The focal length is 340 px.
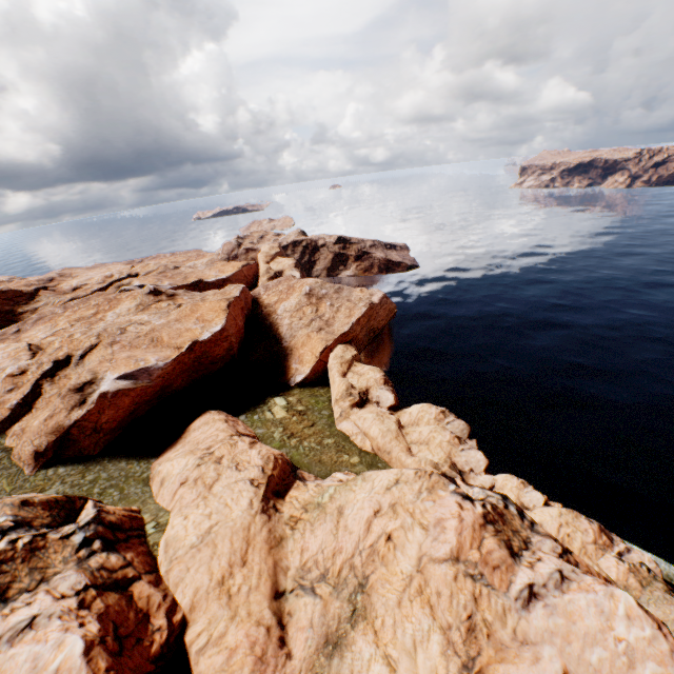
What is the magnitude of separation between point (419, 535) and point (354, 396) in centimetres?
2044

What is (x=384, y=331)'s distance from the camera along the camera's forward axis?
60156 mm

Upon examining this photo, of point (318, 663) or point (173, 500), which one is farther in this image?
point (173, 500)

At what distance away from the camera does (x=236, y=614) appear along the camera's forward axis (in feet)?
59.0

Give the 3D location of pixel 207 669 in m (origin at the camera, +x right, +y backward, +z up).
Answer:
(-6.27, -16.39, -16.16)

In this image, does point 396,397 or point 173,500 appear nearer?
point 173,500

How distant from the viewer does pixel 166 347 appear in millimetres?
41062

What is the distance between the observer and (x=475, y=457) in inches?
1244

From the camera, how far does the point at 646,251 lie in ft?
261

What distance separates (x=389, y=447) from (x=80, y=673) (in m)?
24.4

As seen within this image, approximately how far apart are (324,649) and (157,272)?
7598 cm

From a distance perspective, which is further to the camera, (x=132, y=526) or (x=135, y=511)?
(x=135, y=511)

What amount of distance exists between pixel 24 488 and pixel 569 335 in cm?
6715

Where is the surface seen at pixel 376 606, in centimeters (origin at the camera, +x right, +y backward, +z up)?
(211, -1800, -1437)

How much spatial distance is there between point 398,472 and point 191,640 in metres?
14.6

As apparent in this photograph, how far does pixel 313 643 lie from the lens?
17.6 metres

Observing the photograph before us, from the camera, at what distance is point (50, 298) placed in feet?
221

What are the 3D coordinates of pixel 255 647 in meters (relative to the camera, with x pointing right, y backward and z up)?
(-4.15, -17.14, -15.77)

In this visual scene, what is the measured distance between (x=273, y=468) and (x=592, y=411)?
3585 centimetres

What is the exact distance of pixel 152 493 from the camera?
1089 inches

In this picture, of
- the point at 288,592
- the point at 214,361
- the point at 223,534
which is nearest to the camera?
the point at 288,592

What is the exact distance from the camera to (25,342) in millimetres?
44281

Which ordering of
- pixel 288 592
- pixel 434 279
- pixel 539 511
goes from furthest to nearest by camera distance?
1. pixel 434 279
2. pixel 539 511
3. pixel 288 592
